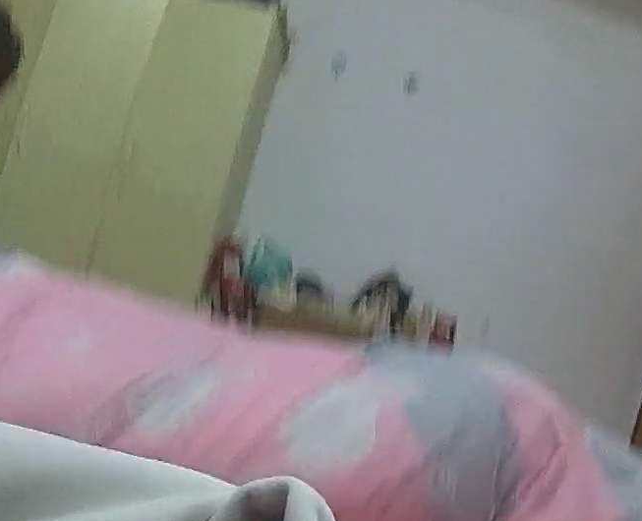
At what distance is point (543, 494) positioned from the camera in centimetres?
75.2

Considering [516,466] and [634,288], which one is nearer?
[516,466]

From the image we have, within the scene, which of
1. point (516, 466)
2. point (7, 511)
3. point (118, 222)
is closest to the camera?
point (7, 511)

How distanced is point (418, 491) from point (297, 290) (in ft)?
6.564

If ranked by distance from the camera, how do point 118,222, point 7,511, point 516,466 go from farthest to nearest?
point 118,222 → point 516,466 → point 7,511

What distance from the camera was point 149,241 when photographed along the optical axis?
7.964ft

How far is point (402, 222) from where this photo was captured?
2.690 metres

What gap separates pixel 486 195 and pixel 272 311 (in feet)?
2.913

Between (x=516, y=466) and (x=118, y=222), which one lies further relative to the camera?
(x=118, y=222)

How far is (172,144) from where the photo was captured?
245.3 centimetres

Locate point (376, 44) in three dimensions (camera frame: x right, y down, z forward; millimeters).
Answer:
(208, -830, 2754)

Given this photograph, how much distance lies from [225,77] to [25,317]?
1.928 metres

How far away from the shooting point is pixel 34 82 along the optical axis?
248.3 cm

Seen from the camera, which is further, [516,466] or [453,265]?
[453,265]

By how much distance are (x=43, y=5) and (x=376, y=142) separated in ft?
4.394

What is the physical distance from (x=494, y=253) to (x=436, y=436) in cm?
203.3

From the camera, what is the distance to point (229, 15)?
8.184 ft

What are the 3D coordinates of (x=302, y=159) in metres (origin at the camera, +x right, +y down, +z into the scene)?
(-0.068, -0.374, 2.728)

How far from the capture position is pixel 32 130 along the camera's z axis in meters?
2.463

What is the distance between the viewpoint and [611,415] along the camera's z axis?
260.1 cm

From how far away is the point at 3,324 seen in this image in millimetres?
647

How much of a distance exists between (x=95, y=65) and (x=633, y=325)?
2.167 metres

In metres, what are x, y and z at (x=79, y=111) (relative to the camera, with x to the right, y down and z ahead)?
(-0.830, -0.539, 2.462)
